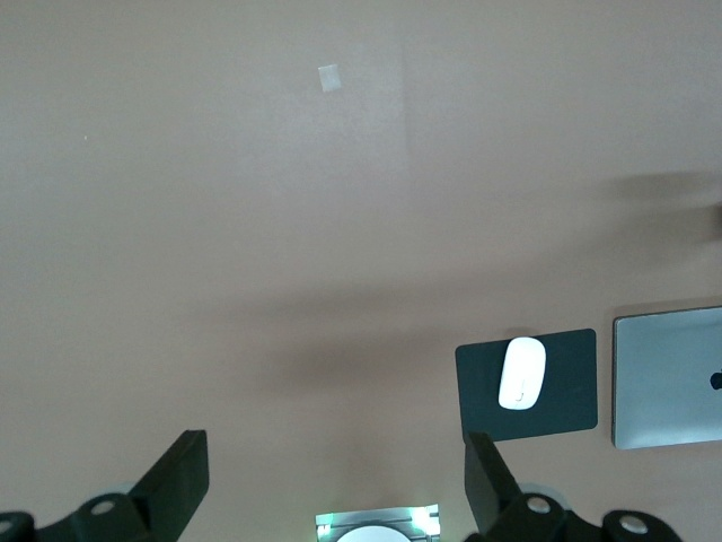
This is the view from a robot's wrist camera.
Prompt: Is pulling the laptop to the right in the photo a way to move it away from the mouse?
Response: yes

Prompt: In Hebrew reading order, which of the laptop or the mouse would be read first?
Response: the laptop

